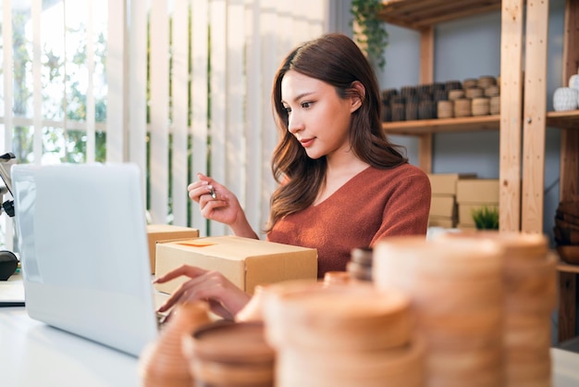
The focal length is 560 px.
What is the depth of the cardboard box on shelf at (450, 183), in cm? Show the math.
Opposite edges: (428, 178), (476, 177)
Actual size ~ 22.5 cm
Size in the image = sqrt((476 - 428)**2 + (178 - 177)**2) = 48 px
Distance from the camera = focal length * actual size / size in the image = 560 * 22.5 / 48 = 262.5 cm
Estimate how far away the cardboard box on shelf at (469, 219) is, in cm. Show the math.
Opposite edges: (457, 210), (498, 211)
Actual size ~ 18.6 cm
Size in the image = sqrt((498 - 457)**2 + (211 - 210)**2) = 41 px
Distance from the camera = focal length * actual size / size in the image = 560 * 18.6 / 41 = 254.0 cm
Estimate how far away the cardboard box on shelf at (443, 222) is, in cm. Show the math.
Opposite edges: (428, 220), (455, 223)
Actual size ~ 12.5 cm
Size in the image = sqrt((455 - 428)**2 + (223 - 220)**2) = 27 px
Distance from the camera = focal length * actual size / size in the image = 560 * 12.5 / 27 = 259.3 cm
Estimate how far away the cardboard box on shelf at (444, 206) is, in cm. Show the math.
Opposite edges: (430, 206), (455, 206)
Actual size ~ 11.6 cm
Size in the image = 455 - 430 = 25 px
Distance from the camera = focal length * actual size / size in the image = 560 * 11.6 / 25 = 259.8 cm
